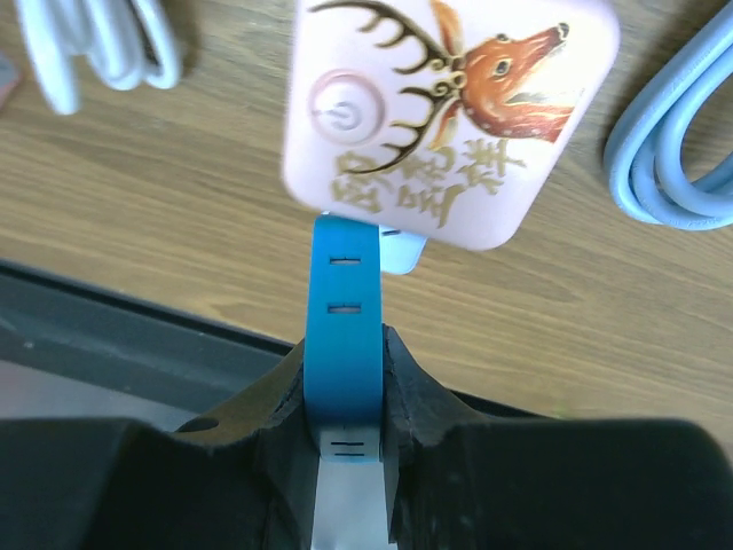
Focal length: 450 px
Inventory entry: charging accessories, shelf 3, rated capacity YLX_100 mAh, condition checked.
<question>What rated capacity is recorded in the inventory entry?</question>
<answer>The recorded rated capacity is YLX_100 mAh.</answer>
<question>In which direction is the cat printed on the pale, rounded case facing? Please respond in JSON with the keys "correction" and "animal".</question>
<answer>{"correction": "The printed animal is not a cat; it is an antlered deer.", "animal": "deer"}</answer>
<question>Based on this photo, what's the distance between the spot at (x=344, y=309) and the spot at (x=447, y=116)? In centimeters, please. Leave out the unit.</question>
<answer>4.6</answer>
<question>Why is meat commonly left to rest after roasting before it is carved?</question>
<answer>Resting allows the juices to redistribute, so that less liquid is lost when the meat is carved.</answer>
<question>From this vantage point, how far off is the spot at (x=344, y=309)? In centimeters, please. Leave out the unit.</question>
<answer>10.1</answer>
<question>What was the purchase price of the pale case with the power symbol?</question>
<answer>Cannot be determined from the photo.</answer>
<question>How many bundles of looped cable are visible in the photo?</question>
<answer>Two bundles of looped cable are visible.</answer>
